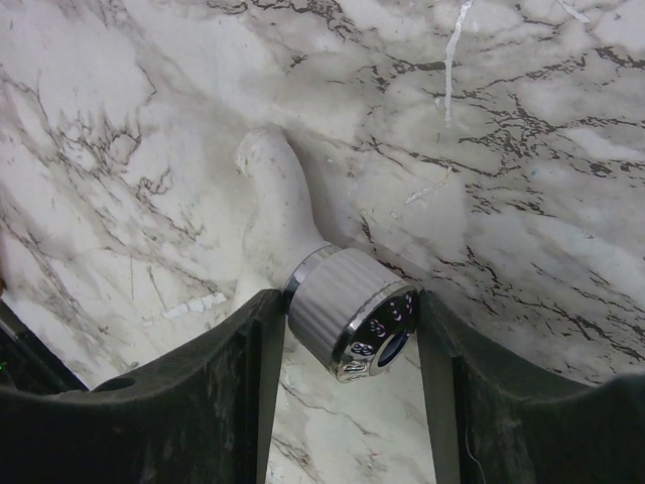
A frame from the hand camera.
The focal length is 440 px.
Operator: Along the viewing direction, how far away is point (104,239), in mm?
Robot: 271 mm.
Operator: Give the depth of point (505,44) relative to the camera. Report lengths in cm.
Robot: 11.3 cm.
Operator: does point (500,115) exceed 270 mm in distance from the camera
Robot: No.
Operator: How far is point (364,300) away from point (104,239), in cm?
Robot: 20.2 cm.
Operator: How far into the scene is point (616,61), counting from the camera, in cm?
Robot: 9.9 cm.
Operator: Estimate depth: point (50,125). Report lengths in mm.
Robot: 270 mm.
